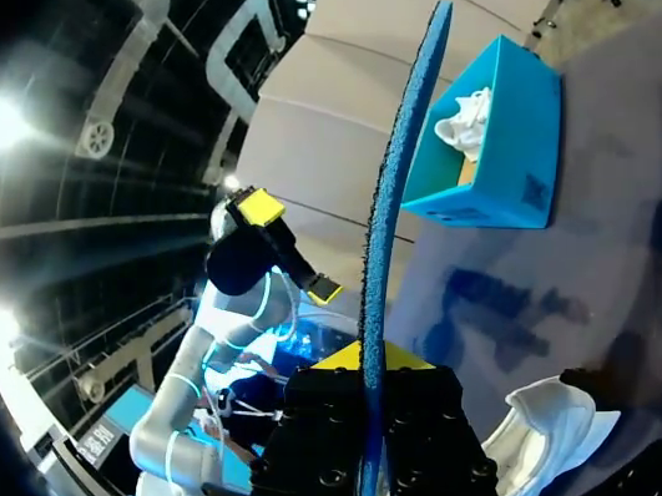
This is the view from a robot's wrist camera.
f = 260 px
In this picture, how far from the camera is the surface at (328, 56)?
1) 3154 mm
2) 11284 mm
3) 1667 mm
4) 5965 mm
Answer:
3
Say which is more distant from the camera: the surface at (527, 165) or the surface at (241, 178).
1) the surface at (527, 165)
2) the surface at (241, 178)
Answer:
2
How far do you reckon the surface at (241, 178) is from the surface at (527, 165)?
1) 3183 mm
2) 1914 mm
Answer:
2
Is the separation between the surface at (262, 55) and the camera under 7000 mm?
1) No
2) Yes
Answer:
2
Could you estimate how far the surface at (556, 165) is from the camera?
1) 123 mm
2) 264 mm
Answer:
2
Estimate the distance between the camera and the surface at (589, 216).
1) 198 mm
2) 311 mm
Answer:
1
